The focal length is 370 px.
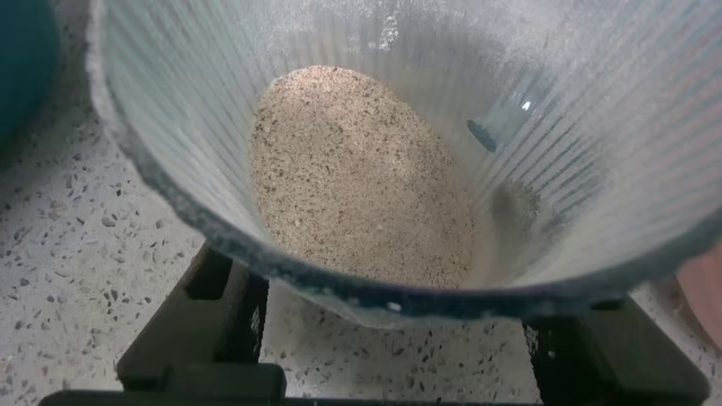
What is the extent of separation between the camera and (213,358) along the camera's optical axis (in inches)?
2.64

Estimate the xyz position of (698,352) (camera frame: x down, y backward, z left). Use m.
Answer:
(0.063, -0.156, -0.147)

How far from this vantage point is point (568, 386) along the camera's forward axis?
80 millimetres

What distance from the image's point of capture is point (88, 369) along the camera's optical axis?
134 millimetres

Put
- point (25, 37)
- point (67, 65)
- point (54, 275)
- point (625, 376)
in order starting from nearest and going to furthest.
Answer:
1. point (625, 376)
2. point (25, 37)
3. point (54, 275)
4. point (67, 65)

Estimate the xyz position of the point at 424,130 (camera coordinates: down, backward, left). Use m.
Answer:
(-0.034, -0.161, -0.029)

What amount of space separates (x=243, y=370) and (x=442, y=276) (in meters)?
0.097

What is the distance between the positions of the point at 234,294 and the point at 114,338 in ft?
0.303

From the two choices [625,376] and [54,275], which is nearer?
[625,376]

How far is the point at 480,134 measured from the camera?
0.154 meters

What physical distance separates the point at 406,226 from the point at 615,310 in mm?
82

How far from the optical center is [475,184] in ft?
0.506

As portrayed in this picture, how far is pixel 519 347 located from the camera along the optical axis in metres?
0.151

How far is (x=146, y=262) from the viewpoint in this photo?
14.6cm

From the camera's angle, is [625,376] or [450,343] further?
[450,343]

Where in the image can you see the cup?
(565, 168)

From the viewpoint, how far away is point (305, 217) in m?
0.143
